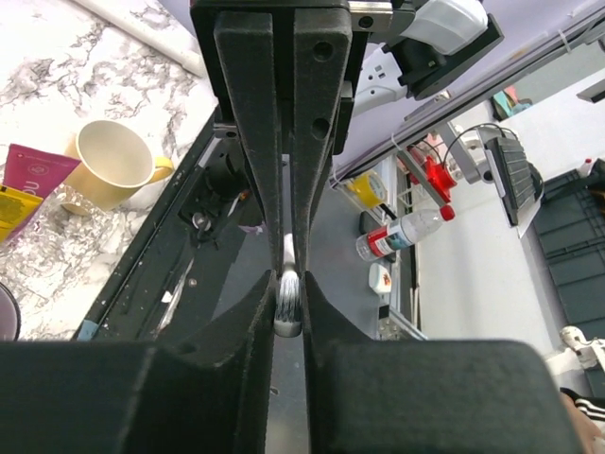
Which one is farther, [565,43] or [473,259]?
[473,259]

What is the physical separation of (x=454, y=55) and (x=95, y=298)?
50.3 cm

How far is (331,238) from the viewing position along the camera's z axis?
0.81m

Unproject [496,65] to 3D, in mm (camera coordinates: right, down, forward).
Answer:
(349, -303, 668)

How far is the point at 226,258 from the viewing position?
0.57 metres

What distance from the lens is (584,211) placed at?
84.94 inches

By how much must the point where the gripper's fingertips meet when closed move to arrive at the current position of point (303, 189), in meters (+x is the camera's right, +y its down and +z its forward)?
(0.006, -0.039, 0.026)

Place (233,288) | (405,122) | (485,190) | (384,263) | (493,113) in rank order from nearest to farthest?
(233,288) < (405,122) < (384,263) < (485,190) < (493,113)

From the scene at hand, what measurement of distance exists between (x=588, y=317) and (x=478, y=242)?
2.667 ft

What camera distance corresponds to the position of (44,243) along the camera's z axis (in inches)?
15.61

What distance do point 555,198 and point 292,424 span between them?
2448 mm

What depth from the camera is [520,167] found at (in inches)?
26.75

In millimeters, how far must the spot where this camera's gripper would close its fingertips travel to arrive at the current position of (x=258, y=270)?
474

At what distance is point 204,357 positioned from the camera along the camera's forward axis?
6.8 centimetres

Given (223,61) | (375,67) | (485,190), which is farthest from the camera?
(485,190)

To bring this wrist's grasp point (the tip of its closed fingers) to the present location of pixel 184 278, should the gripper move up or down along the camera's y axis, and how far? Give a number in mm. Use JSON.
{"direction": "down", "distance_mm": 45}

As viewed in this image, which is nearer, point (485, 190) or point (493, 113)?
point (485, 190)

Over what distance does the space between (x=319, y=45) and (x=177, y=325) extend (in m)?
0.42

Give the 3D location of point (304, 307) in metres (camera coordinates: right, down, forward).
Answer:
(0.000, 0.021, 0.104)

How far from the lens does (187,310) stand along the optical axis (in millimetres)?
491

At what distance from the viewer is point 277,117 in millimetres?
167

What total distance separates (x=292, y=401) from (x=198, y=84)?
0.57 meters

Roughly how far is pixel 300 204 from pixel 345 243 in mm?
676

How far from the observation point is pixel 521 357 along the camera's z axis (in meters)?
0.03

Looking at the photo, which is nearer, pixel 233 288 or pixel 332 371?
pixel 332 371

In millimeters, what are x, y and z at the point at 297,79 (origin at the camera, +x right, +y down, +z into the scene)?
(-3, -61, 148)

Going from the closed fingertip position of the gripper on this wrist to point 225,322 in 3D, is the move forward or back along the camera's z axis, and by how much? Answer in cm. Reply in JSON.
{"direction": "back", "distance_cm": 5.6}
